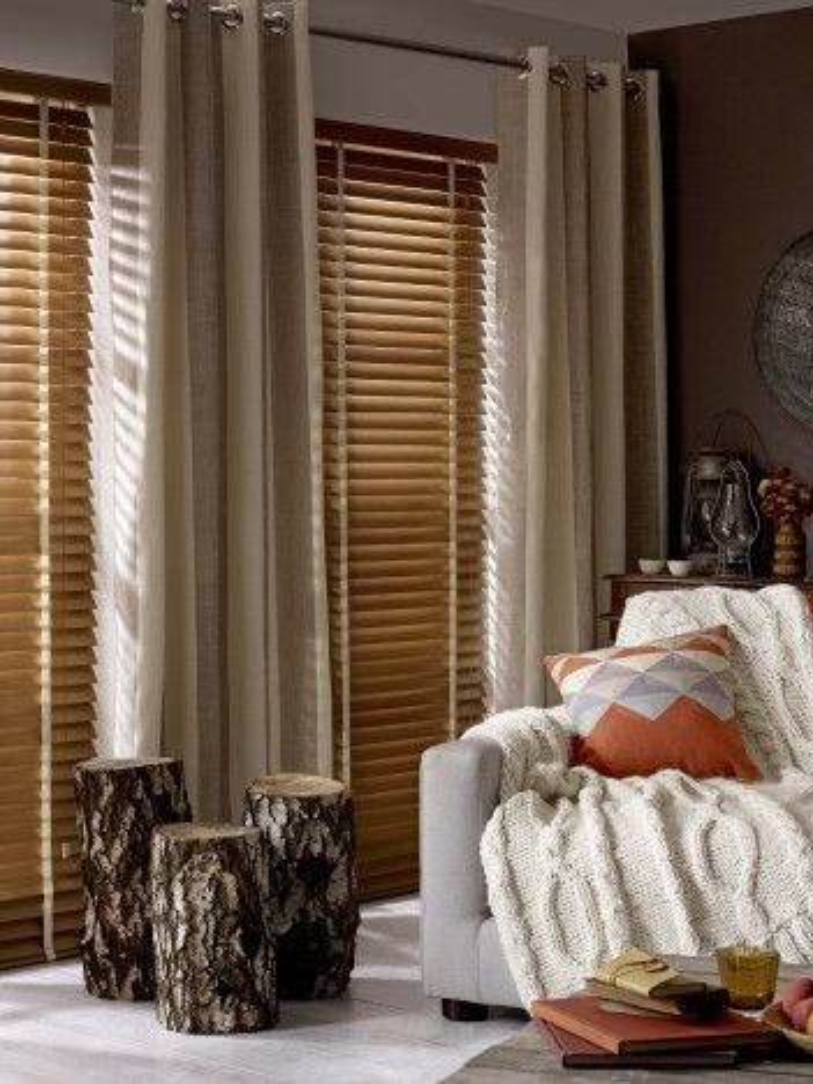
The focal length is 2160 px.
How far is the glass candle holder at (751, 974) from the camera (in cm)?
301.9
